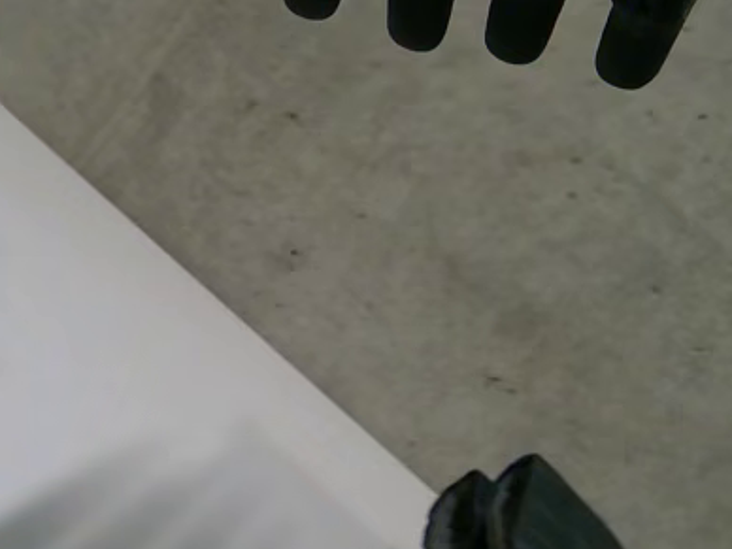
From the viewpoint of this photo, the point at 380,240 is 65 cm away.
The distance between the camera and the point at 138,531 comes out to 30 cm.
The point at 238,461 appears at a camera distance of 42 cm.
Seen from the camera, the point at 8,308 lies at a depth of 37 cm.
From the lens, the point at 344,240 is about 65 cm away.
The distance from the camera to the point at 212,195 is 66 cm.
